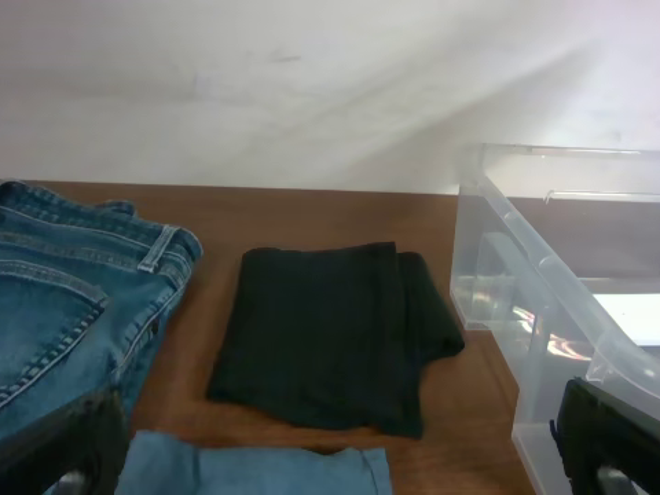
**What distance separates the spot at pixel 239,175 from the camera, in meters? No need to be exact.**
0.62 m

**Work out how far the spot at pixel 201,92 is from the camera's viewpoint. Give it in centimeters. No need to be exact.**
56 cm

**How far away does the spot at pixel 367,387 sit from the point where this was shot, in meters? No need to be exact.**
0.31 m

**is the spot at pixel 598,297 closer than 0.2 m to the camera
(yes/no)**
no

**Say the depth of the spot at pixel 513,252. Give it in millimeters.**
285 mm

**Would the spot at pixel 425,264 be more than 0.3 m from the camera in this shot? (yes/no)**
yes

